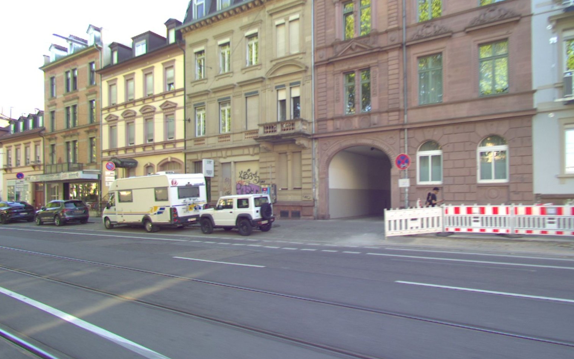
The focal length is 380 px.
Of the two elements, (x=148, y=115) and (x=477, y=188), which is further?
(x=148, y=115)

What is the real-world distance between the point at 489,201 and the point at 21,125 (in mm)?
47708

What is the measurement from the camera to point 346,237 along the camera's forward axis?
14.6 metres

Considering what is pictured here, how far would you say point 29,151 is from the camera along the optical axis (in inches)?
1625

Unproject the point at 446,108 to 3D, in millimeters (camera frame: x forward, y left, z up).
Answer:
(16877, -7150, 3075)

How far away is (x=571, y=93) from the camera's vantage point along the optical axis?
13.7 meters

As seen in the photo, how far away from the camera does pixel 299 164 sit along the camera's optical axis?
70.2ft

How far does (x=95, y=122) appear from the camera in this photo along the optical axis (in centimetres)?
3374

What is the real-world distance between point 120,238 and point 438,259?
13.5m

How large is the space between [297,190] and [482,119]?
32.7 ft

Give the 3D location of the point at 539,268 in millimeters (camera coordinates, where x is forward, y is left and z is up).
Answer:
(7856, -5341, -1832)

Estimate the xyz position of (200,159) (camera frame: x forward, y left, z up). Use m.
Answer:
(25.68, 5.85, 1.29)

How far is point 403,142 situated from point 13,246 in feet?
53.8

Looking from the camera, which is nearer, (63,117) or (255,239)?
(255,239)

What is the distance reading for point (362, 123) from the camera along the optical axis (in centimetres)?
1907

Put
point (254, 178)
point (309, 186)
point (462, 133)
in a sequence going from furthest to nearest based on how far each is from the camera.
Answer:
point (254, 178)
point (309, 186)
point (462, 133)

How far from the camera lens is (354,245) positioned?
12906 mm

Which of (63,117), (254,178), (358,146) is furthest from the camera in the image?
(63,117)

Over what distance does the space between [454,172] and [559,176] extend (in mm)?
3780

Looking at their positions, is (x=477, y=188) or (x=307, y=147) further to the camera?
(x=307, y=147)

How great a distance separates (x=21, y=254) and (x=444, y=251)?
1243 centimetres

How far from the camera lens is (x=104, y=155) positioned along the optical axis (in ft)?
108

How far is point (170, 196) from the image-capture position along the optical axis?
694 inches
